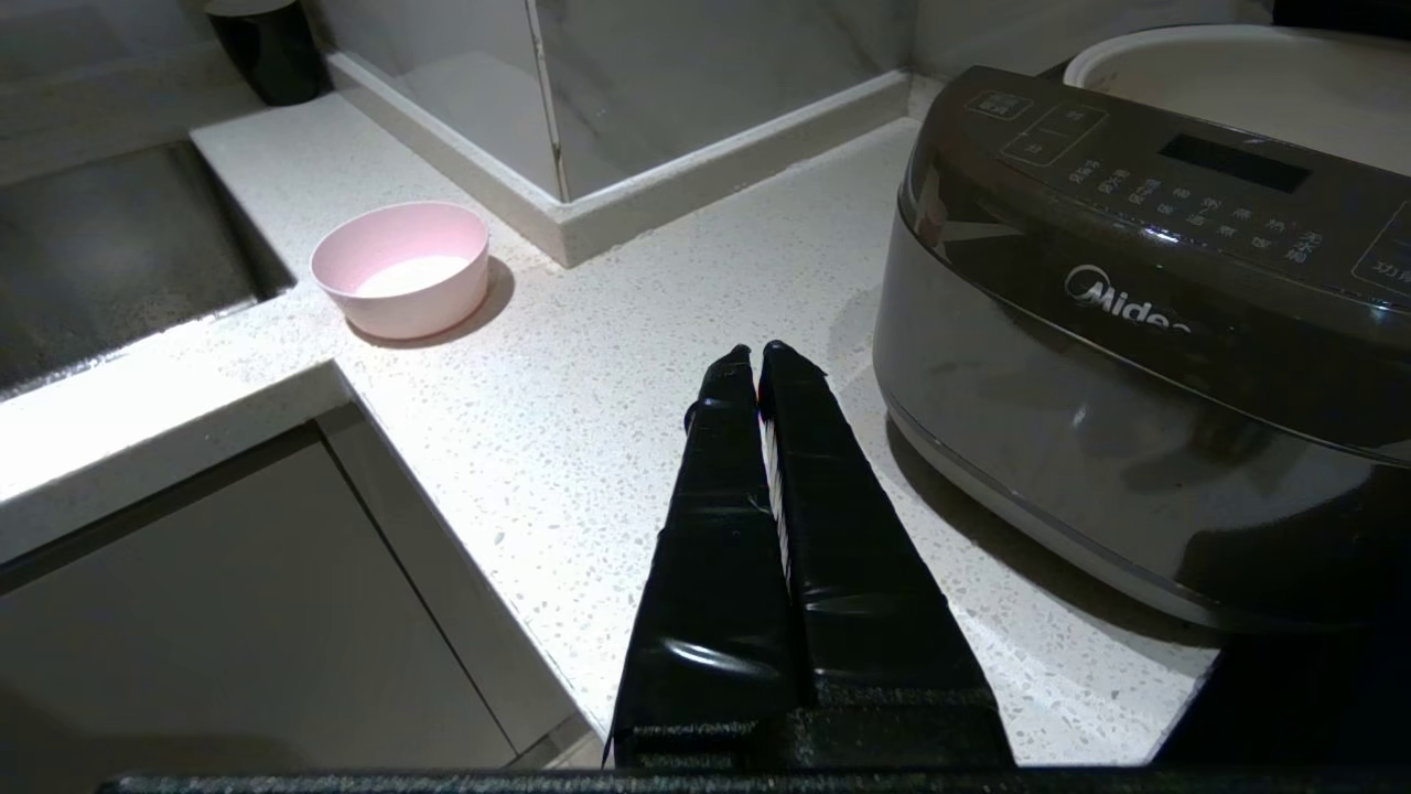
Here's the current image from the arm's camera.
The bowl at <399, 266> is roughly 0.121 metres across.
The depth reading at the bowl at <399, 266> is 0.532 metres.
